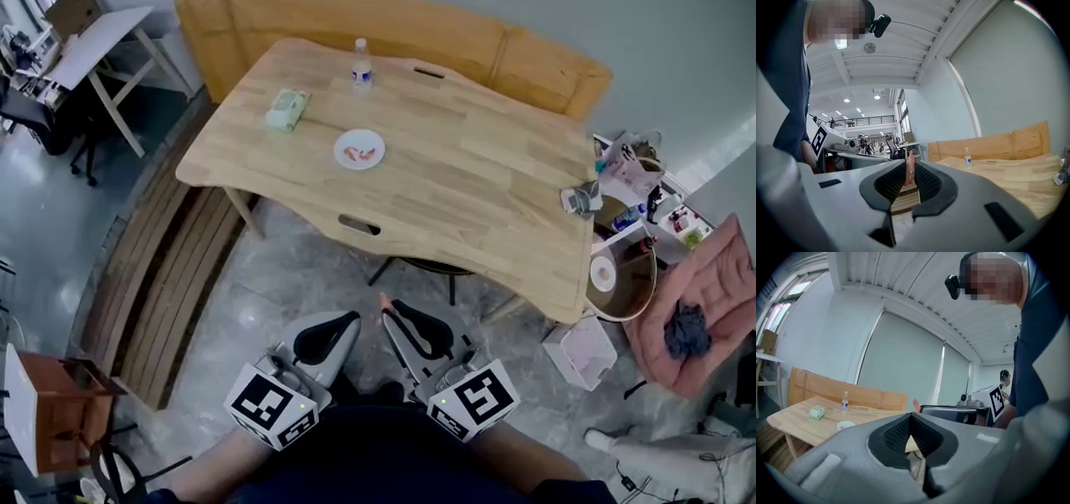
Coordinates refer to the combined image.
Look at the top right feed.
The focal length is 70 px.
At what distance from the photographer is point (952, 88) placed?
3.658 ft

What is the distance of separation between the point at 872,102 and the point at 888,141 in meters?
4.916

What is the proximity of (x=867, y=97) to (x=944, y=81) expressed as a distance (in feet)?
20.417

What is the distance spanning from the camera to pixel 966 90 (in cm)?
103.3

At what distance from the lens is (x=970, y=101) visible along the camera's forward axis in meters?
0.995

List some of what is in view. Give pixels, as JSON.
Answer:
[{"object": "pink shrimp", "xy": [909, 170]}]

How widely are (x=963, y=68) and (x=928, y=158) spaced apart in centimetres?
221.3

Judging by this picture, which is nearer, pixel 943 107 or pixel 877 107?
pixel 943 107

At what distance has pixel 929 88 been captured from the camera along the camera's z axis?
1757 mm

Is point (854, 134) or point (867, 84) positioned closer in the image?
point (867, 84)

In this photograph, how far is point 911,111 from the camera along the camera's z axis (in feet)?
10.492

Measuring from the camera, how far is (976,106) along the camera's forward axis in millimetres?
926

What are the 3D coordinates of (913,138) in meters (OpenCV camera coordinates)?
(0.056, 0.583, 2.934)

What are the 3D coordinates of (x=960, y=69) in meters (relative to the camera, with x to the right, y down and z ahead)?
(0.889, -1.004, 1.051)

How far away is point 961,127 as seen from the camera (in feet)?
3.384

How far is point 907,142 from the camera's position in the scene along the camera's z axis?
9.156ft

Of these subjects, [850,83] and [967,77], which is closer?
[967,77]

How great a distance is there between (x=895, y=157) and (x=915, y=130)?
125.2 centimetres
